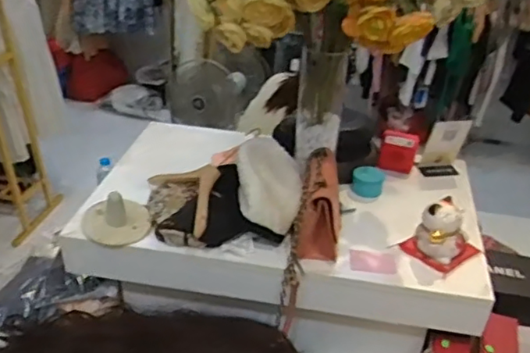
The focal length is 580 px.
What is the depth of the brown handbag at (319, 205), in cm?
121.2
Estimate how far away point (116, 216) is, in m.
1.195
